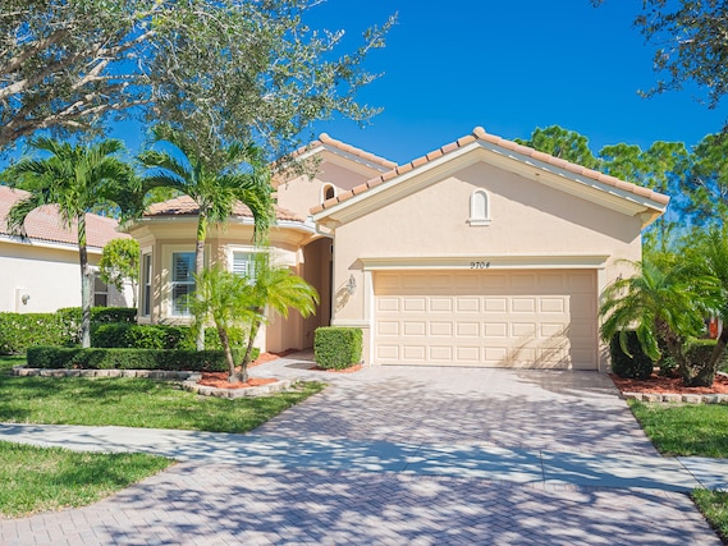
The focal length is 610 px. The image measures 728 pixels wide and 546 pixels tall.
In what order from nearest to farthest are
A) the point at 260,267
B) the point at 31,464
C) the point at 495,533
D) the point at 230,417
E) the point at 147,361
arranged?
the point at 495,533
the point at 31,464
the point at 230,417
the point at 260,267
the point at 147,361

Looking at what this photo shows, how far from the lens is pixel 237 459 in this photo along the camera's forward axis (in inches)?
282

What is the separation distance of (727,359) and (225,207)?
11413 mm

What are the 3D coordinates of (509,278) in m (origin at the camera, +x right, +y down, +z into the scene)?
(3.64, 0.13, 15.24)

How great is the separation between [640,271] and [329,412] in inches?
318

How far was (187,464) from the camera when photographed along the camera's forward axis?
273 inches

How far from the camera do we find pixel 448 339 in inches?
615

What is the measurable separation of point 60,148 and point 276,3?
8552 millimetres

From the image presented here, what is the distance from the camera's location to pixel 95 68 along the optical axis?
26.8 feet

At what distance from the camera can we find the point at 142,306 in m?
17.7

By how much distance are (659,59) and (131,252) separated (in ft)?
65.4

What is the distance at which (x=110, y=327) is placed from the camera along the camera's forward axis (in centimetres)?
1550

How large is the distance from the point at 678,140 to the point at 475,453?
29.4 metres

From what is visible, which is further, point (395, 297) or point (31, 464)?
point (395, 297)

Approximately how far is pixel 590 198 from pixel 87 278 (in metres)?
12.4

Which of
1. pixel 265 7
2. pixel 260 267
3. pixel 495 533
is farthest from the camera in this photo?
pixel 260 267

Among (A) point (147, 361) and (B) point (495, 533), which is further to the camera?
(A) point (147, 361)

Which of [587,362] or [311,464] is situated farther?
[587,362]

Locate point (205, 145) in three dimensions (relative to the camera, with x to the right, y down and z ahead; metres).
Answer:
(-2.11, -1.70, 8.22)

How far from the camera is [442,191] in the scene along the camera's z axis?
15538mm

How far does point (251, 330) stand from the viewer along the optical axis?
11965mm

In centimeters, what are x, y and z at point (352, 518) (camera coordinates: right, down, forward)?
(-10, 212, 530)

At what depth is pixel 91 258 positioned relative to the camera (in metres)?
24.4
